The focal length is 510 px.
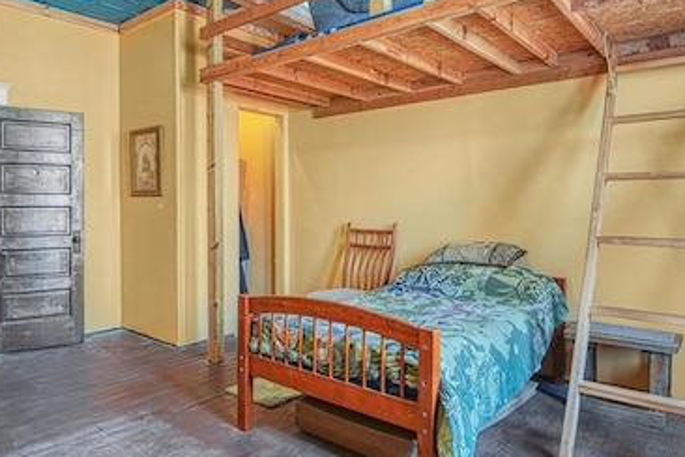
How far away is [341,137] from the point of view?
5.23 meters

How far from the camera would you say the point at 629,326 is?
376cm

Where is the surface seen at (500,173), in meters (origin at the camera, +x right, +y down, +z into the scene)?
(1.17, -0.44, 4.31)

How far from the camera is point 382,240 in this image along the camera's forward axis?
486cm

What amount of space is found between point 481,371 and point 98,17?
14.6 ft

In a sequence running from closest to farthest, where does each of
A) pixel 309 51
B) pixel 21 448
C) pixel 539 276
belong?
pixel 21 448, pixel 309 51, pixel 539 276

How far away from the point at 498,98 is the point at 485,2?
1.69 metres

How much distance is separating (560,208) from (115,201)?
389cm

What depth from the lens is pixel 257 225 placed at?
5.98 metres

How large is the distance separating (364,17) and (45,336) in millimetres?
3640

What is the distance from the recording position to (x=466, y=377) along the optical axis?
247 centimetres

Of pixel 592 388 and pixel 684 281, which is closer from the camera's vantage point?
pixel 592 388

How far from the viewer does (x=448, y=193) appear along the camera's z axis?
4.57 metres

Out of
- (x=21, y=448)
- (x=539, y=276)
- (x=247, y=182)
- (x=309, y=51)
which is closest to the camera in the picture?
(x=21, y=448)

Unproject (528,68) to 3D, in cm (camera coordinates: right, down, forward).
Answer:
(132, -120, 410)

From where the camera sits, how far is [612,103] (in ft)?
11.1

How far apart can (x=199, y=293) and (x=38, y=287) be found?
4.64 feet

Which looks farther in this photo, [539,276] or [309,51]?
[539,276]

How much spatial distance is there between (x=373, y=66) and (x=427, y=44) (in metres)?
0.68

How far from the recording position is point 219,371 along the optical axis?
3.79m

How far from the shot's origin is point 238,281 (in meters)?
5.22

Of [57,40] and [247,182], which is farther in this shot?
[247,182]

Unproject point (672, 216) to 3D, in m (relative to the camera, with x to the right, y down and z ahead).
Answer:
(2.00, -0.09, 3.68)
